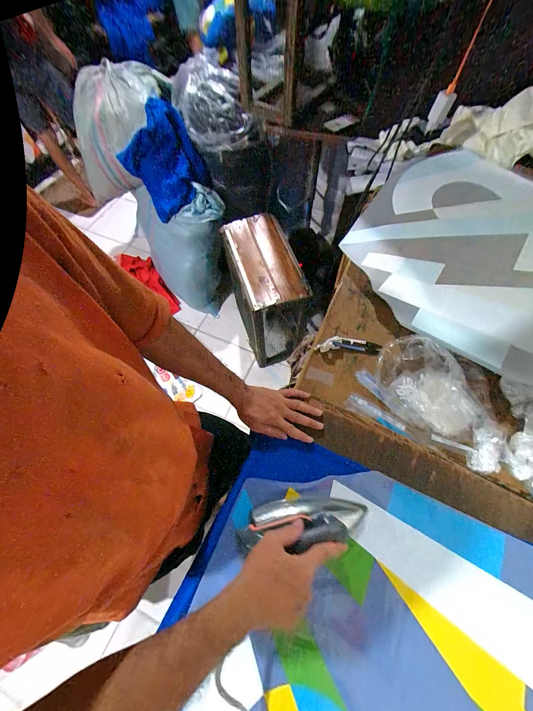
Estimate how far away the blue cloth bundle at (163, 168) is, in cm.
121.5
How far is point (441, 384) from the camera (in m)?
0.527
